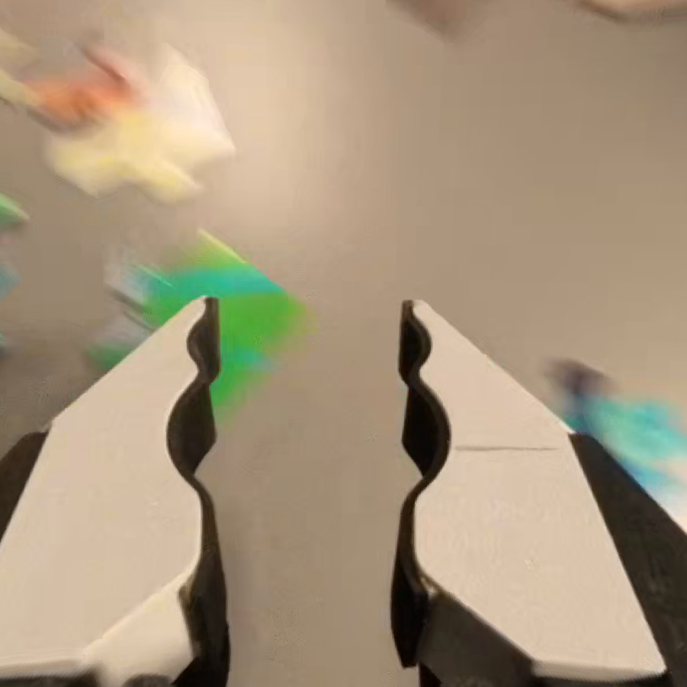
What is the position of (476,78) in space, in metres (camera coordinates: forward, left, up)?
(0.251, -0.052, 0.105)

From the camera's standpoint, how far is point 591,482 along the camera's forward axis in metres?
0.086

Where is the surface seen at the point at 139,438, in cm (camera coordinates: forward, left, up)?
(9.1, 3.1, -1.4)

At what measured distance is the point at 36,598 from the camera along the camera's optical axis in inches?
2.63

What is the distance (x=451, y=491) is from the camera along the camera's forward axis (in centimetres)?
8.4

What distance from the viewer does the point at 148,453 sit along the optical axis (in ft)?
0.290

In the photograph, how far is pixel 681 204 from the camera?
243mm

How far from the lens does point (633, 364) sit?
219 mm

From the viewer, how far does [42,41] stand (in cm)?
23.2

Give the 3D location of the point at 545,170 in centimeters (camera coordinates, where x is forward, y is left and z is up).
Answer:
(24.1, -7.6, 6.6)

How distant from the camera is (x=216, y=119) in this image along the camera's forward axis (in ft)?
0.758

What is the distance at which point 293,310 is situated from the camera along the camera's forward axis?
21.0 cm
